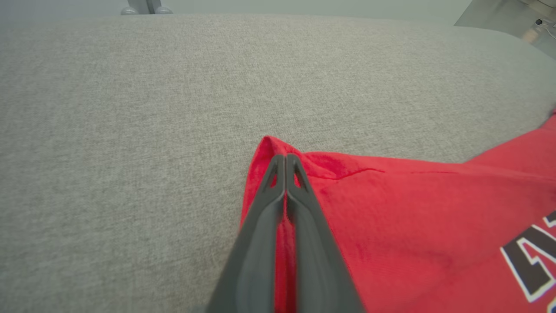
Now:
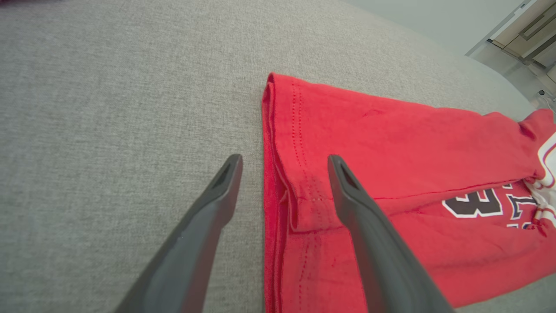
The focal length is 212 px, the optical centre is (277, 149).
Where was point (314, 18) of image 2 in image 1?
[290, 85]
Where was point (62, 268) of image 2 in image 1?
out of view
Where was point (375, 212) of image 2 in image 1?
on the gripper
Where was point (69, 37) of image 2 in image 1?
out of view
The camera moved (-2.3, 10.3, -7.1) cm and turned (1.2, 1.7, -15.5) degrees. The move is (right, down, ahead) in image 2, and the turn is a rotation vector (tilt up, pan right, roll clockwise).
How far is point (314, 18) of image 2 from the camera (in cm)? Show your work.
Match in image 1: (290, 85)
Lens distortion: small
With the camera's turn undone = (290, 85) rotated by (-1.2, -1.7, 15.5) degrees = (300, 95)
Shift in y = 95 - 18 = 77 px
Pixels from centre = 95 - 149 = -54 px
Depth = (focal length * move down - pixels from centre * move ahead) / shift = (212 * 10.3 - (-54) * (-7.1)) / 77 = (2183.6 - 383.4) / 77 = 1800.2 / 77 = 23.4 cm
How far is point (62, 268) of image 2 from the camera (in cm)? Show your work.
Match in image 1: out of view, so can't triangulate
Depth ≈ 8.0 cm
